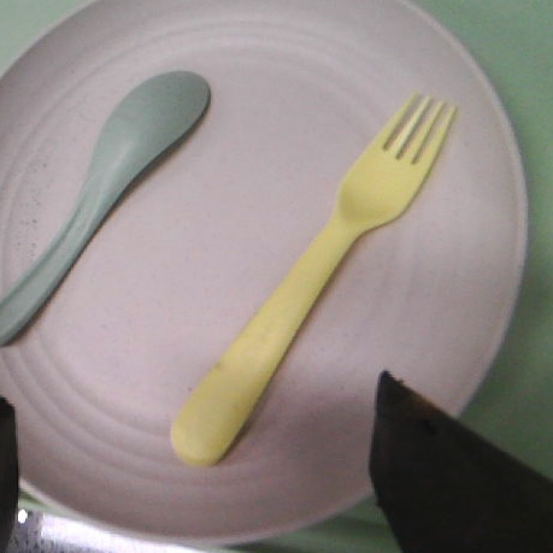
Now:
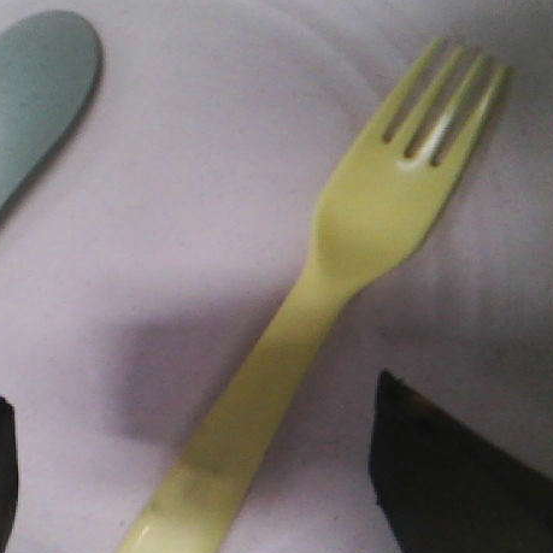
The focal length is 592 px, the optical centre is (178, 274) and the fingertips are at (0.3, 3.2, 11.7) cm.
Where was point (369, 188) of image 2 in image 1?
[373, 173]
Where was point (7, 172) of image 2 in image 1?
[143, 155]
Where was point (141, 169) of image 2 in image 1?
[228, 161]
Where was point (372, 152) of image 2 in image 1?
[376, 155]
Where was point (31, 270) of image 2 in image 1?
[148, 219]
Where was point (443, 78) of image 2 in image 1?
[419, 115]
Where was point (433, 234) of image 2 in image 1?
[413, 204]
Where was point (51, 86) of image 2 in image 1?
[178, 108]
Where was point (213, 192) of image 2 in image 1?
[274, 176]
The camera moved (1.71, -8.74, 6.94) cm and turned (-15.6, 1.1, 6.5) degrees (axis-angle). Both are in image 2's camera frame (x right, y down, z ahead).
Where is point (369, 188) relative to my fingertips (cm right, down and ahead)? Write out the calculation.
Same point in image 1: (373, 173)
Lens distortion: small
Without the rotation = (373, 173) rotated by (15.6, -1.1, -6.5) degrees = (355, -28)
Parallax in y = -28 - 188 = -216 px
Pixels from centre = -28 - 274 = -302 px
Depth = (focal length * move down - pixels from centre * move ahead) / parallax = (592 * (-8.74) - (-302) * 6.94) / (-216) = (-5174.08 - (-2095.88)) / (-216) = -3078.2 / (-216) = 14.3 cm
Right of the camera = (x - centre x) * depth / focal length = (369 - 178) * 14.3 / 592 = 4.6 cm
Down from the camera = (y - centre y) * depth / focal length = (188 - 274) * 14.3 / 592 = -2.1 cm
Offset = (right, down, depth) - fingertips = (4.6, -2.1, 14.3) - (0.3, 3.2, 11.7) = (4.3, -5.3, 2.6) cm
Between the fingers? no
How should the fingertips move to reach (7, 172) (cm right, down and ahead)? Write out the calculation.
Same point in image 1: (143, 155)
Lens distortion: small
Without the rotation = (143, 155) rotated by (15.6, -1.1, -6.5) degrees = (103, -21)
Parallax in y = -21 - 172 = -193 px
Pixels from centre = -21 - 274 = -295 px
Depth = (focal length * move down - pixels from centre * move ahead) / parallax = (592 * (-8.74) - (-295) * 6.94) / (-193) = (-5174.08 - (-2047.3)) / (-193) = -3126.78 / (-193) = 16.2 cm
Right of the camera = (x - centre x) * depth / focal length = (7 - 178) * 16.2 / 592 = -4.7 cm
Down from the camera = (y - centre y) * depth / focal length = (172 - 274) * 16.2 / 592 = -2.8 cm
Offset = (right, down, depth) - fingertips = (-4.7, -2.8, 16.2) - (0.3, 3.2, 11.7) = (-5.0, -6.0, 4.5) cm
Between the fingers? no
